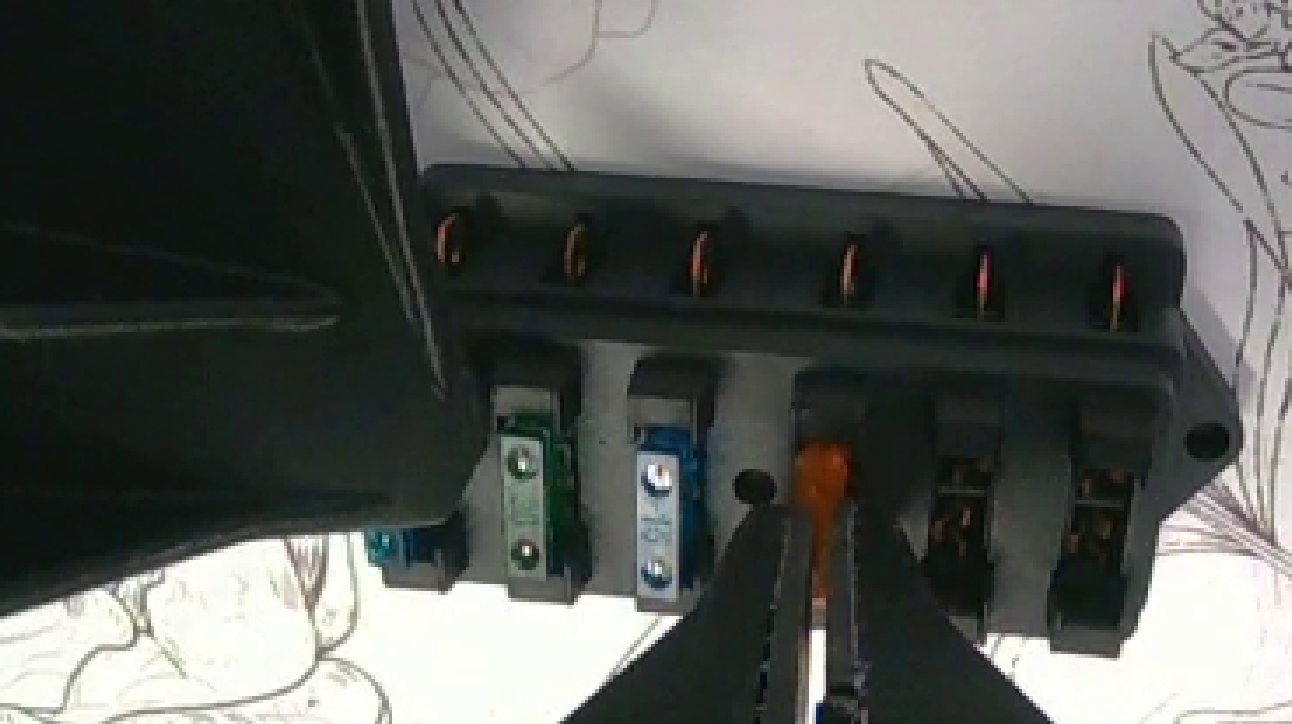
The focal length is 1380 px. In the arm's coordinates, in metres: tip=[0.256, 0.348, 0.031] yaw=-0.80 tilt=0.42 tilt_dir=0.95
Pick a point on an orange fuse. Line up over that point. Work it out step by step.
Orange fuse: pixel (824, 473)
Where the gripper would land: (812, 387)
Offset right in the picture ≈ 0.005 m
Offset up in the picture ≈ 0.006 m (measured in the arm's xy plane; from this camera angle, the point appears below the landing spot)
Picture right, in the arm's axes = (cos(yaw), sin(yaw)) = (cos(-0.80), sin(-0.80)) = (0.697, -0.717)
Picture up, in the arm's axes = (-sin(yaw), cos(yaw)) = (0.717, 0.697)
Move = offset right × picture right + offset up × picture up = 0.005 × (0.697, -0.717) + 0.006 × (0.717, 0.697) = (0.008, 0.001) m
Goal = tip + move = (0.256, 0.348) + (0.008, 0.001) = (0.264, 0.349) m
Distance to move = √(0.008² + 0.001²) = 0.008 m
Lined up already (within 0.02 m)? 0.008 < 0.02, so yes
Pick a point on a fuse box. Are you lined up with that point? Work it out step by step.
Fuse box: pixel (807, 362)
Where the gripper would land: (812, 387)
Offset right in the picture ≈ 0.003 m
Offset up in the picture ≈ 0.017 m
Picture right, in the arm's axes = (cos(yaw), sin(yaw)) = (cos(-0.80), sin(-0.80)) = (0.697, -0.717)
Picture up, in the arm's axes = (-sin(yaw), cos(yaw)) = (0.717, 0.697)
Move = offset right × picture right + offset up × picture up = 0.003 × (0.697, -0.717) + 0.017 × (0.717, 0.697) = (0.014, 0.010) m
Goal = tip + move = (0.256, 0.348) + (0.014, 0.010) = (0.270, 0.358) m
Distance to move = √(0.014² + 0.010²) = 0.017 m
Lined up (within 0.02 m)? 0.017 < 0.02, so yes
